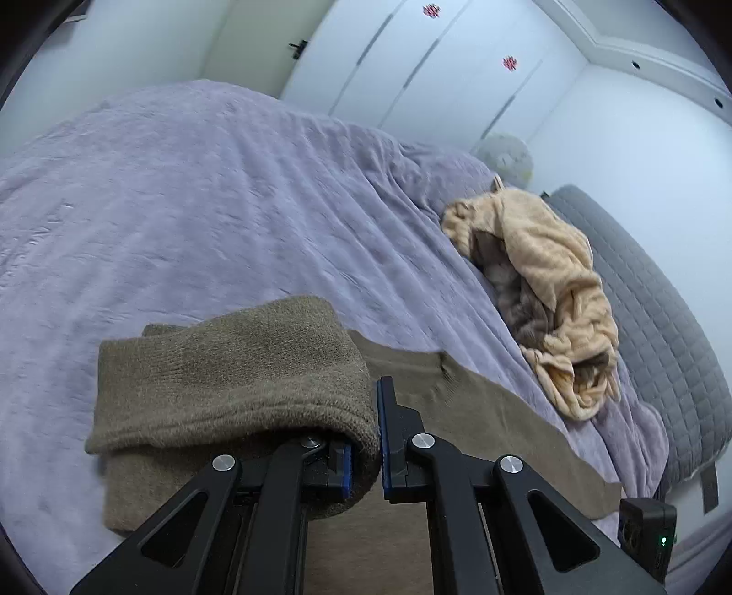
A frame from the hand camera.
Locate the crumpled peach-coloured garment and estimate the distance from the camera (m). (545, 284), 0.481 m
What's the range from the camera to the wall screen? wall screen not found
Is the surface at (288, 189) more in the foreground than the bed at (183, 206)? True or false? false
